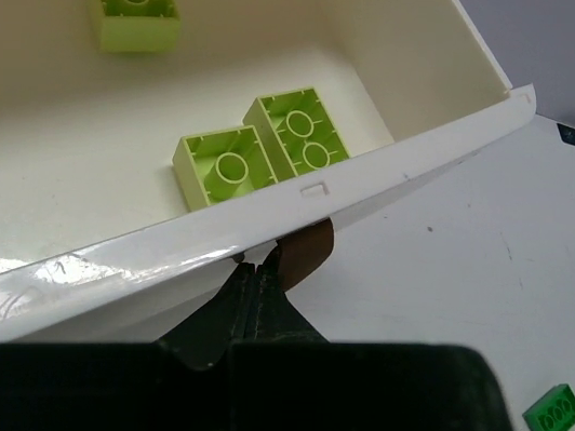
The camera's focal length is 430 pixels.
Which is closer to the camera if you compare pixel (149, 203) and pixel (442, 339)? Tell me briefly. Pixel (149, 203), by the look of it.
Can you measure pixel (159, 10) to pixel (442, 339) in mm? Tell me briefly. ~360 millimeters
How much distance separates the camera from pixel (289, 142) in mm? Tell me briefly. Close to 195 millimeters.
I'd like the distance from the camera to pixel (325, 244). Measure in mm. Tell me briefly. Somewhere near 149 millimeters.
